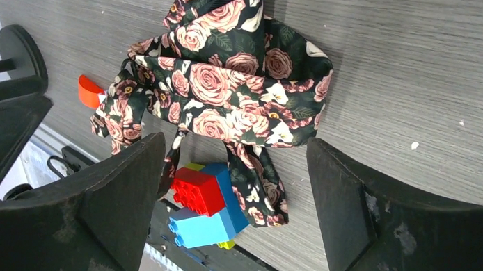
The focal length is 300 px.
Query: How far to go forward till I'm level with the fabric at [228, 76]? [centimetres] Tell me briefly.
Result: The gripper's remaining advance to be level with the fabric at [228, 76] is 6.4 cm.
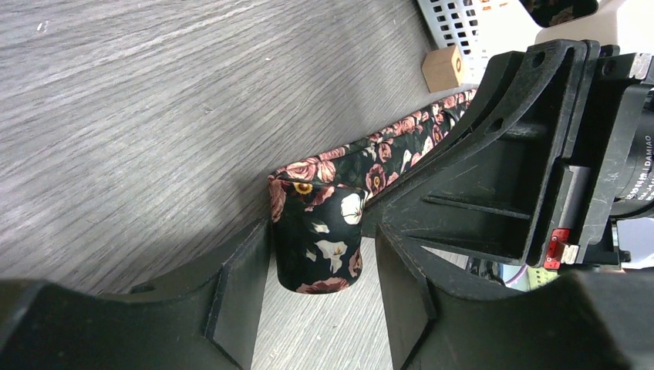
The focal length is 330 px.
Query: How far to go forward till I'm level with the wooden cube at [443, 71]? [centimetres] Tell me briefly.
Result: The gripper's remaining advance to be level with the wooden cube at [443, 71] is 20.2 cm.
